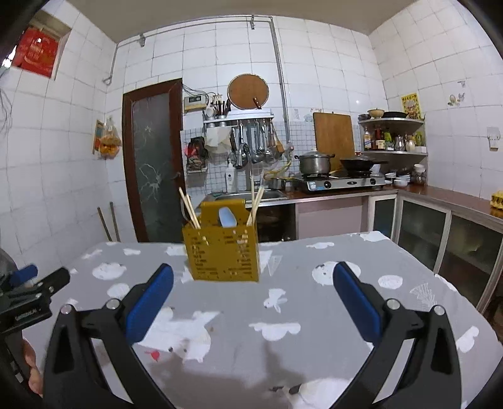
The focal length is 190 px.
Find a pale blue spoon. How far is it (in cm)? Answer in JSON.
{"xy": [226, 216], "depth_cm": 42.7}
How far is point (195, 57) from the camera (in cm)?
139.9
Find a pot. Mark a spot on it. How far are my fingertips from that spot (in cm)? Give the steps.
Where the fingertips would meet: pixel (253, 260), depth ≈ 12.9 cm
Pot: pixel (314, 162), depth ≈ 132.7 cm
Forward = object depth - fingertip depth = 132.7 - 12.9 = 119.8 cm
Right of the fingertips ≈ 44.8 cm
Down from the fingertips ≈ -35.6 cm
Straight-line distance = √(forward² + right² + down²) = √(119.8² + 44.8² + (-35.6)²) = 132.8 cm
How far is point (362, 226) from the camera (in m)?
1.322
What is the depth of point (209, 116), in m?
1.492
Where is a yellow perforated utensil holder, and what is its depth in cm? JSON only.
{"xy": [221, 251], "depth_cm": 38.6}
